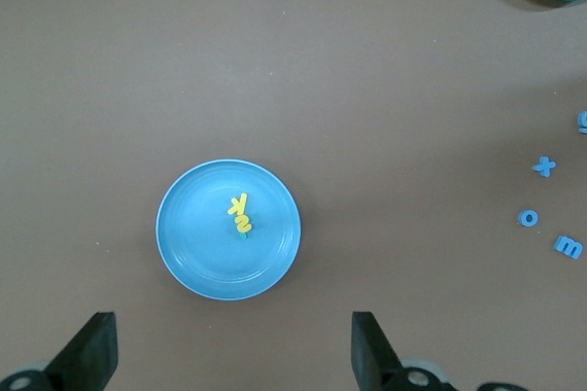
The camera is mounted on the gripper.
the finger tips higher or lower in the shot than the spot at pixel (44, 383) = higher
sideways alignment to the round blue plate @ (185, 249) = left: 3.8 inches
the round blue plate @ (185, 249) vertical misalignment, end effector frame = down: 3.3 inches
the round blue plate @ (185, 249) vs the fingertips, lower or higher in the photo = higher
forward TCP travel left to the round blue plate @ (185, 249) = 15.4 inches
